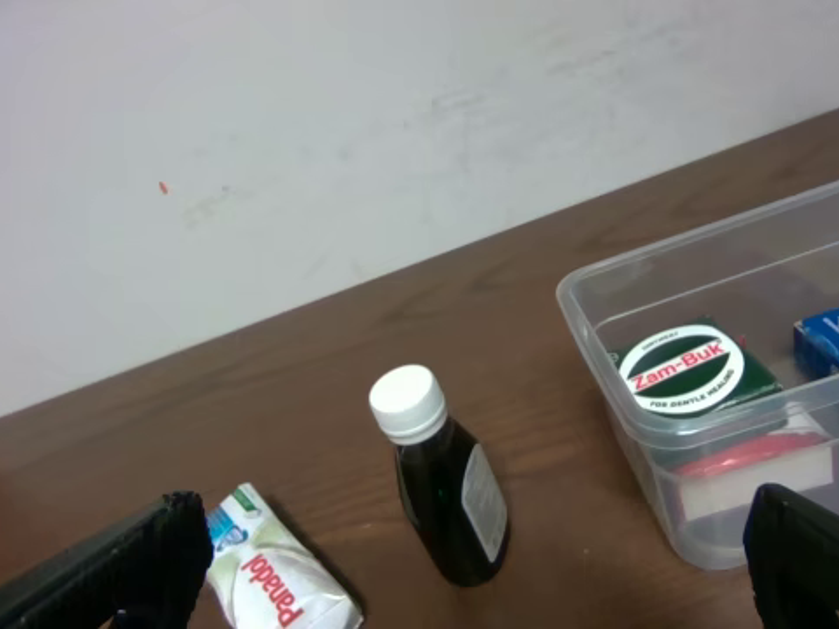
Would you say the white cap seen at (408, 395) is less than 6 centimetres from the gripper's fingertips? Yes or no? no
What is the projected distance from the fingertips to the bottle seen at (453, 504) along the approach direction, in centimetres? 11.9 centimetres
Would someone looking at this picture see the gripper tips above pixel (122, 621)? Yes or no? yes
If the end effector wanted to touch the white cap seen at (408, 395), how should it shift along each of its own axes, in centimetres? 2.3 centimetres left, 6.2 centimetres down, 12.8 centimetres forward
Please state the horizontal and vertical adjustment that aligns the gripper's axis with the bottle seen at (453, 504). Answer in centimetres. 0.4 centimetres left, 11.4 centimetres down
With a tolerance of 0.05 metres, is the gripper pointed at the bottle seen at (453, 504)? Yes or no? no
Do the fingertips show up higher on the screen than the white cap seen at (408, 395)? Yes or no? no
